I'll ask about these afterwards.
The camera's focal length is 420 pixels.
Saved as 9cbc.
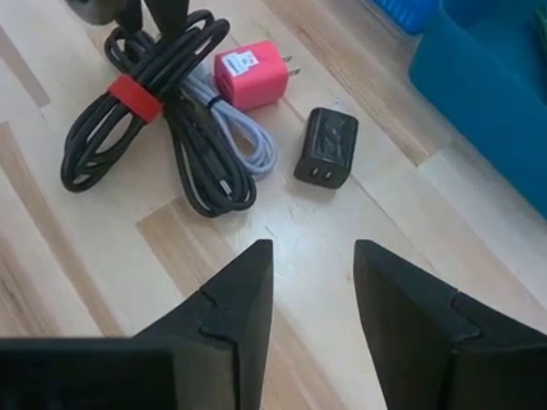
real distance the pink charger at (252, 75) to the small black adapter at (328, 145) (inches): 2.6
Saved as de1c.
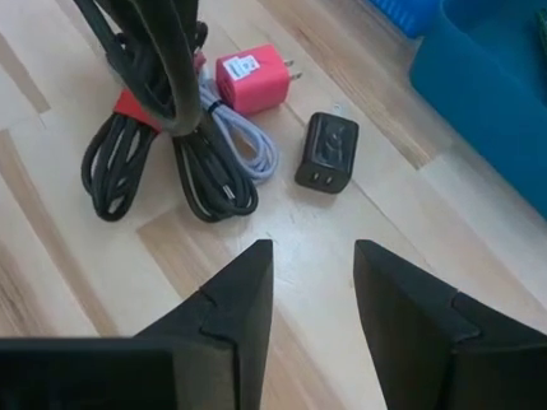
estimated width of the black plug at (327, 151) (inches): 1.2
